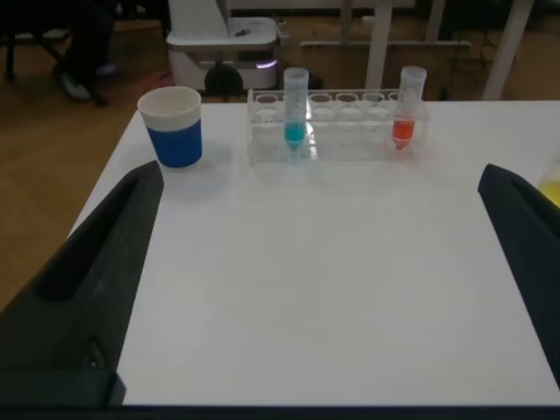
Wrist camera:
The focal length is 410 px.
Input: Can you tell whether the blue paper cup is broader than 3.9 centimeters? True or false?
Output: true
Input: Along its longest axis, how long is the blue paper cup (centimetres)?
Output: 10.2 centimeters
Input: From this vantage point, how far off is the blue paper cup (centimetres)?
Output: 52.2 centimeters
